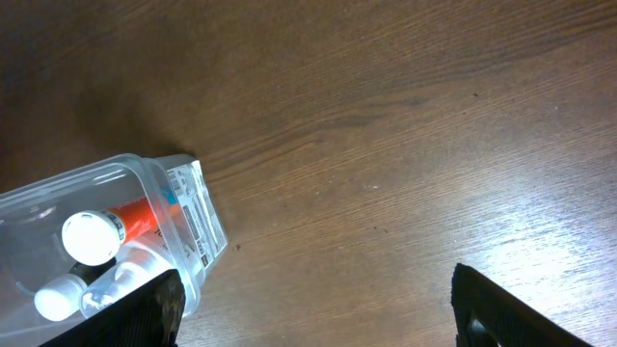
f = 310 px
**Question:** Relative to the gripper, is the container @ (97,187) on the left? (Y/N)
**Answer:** Y.

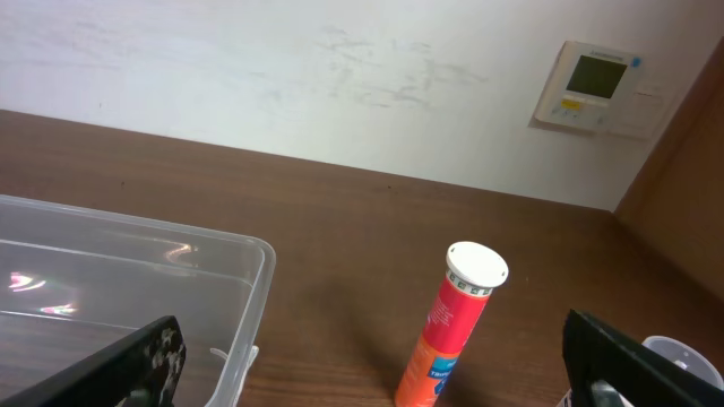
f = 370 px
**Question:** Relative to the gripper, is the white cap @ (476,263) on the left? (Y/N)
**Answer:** N.

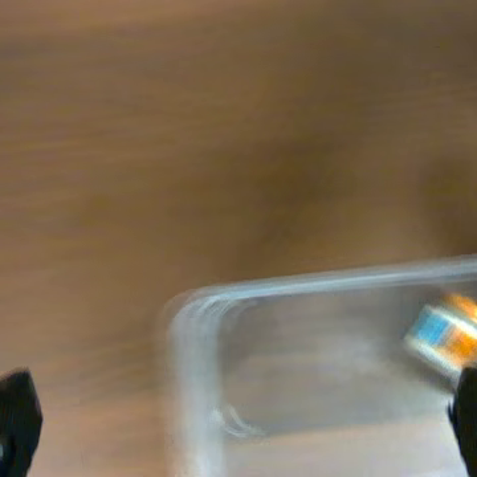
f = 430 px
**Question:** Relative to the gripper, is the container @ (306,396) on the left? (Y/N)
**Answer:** N.

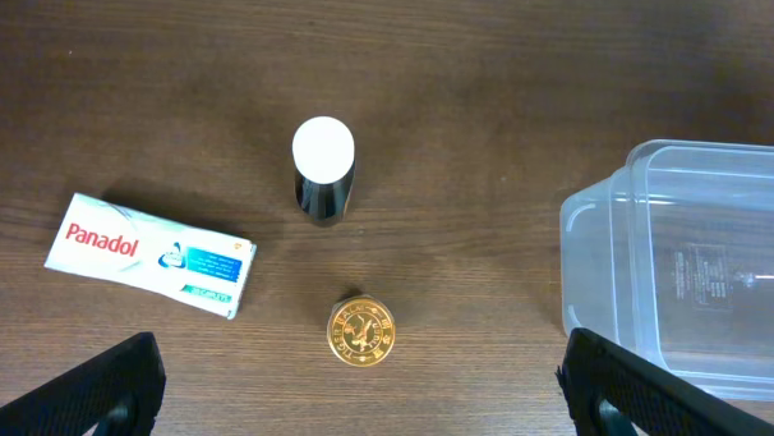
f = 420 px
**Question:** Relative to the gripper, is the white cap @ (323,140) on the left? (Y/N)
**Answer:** Y.

